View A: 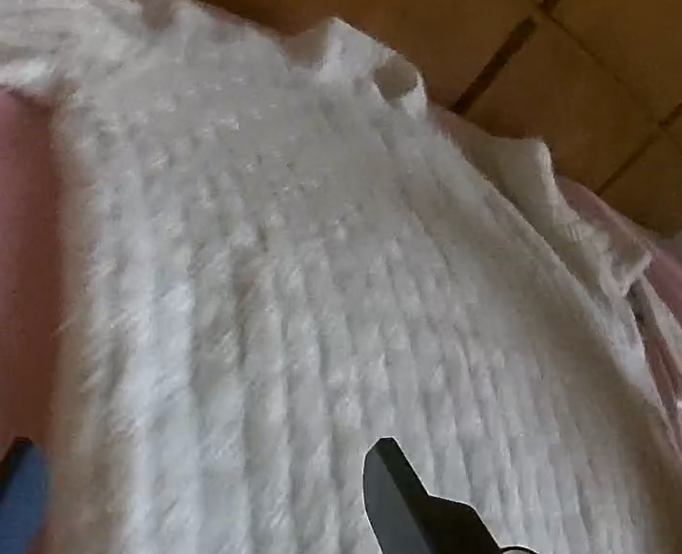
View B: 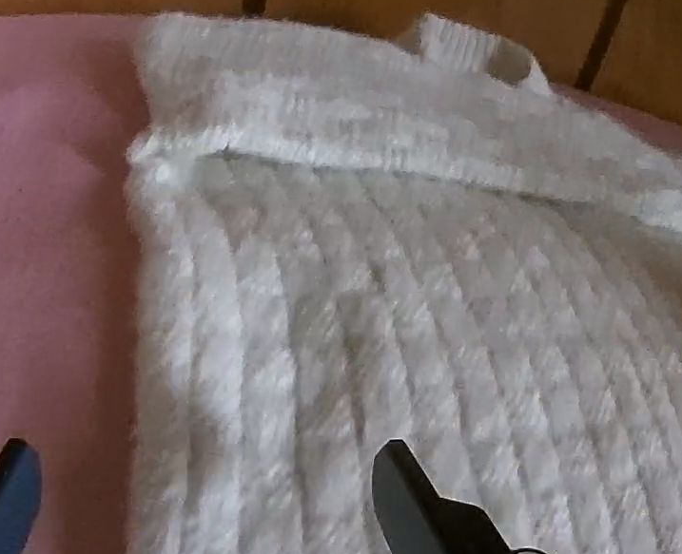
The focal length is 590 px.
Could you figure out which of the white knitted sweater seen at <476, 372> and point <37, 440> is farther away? white knitted sweater seen at <476, 372>
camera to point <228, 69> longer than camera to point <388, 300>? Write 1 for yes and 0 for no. 1
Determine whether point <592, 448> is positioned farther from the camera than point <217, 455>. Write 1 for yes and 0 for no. 1
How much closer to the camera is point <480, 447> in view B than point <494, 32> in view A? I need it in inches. 18.4
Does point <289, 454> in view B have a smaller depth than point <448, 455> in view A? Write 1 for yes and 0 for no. 1
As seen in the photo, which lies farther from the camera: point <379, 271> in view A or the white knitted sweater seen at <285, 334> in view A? point <379, 271> in view A
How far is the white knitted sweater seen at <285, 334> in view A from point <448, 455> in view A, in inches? 3.3
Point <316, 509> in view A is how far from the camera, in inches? 6.9
